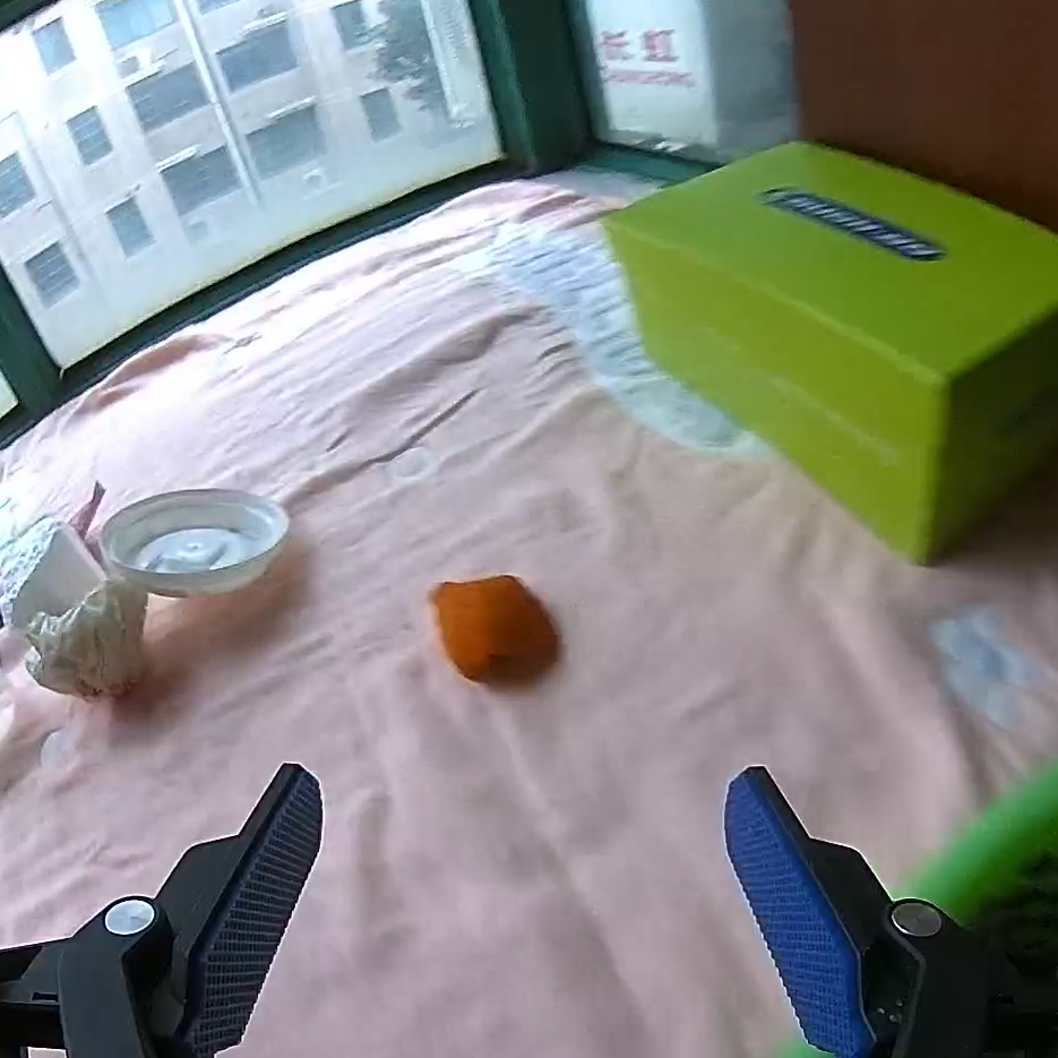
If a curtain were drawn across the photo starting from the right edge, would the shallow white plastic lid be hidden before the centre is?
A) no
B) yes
A
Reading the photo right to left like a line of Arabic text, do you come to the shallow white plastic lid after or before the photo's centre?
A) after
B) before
A
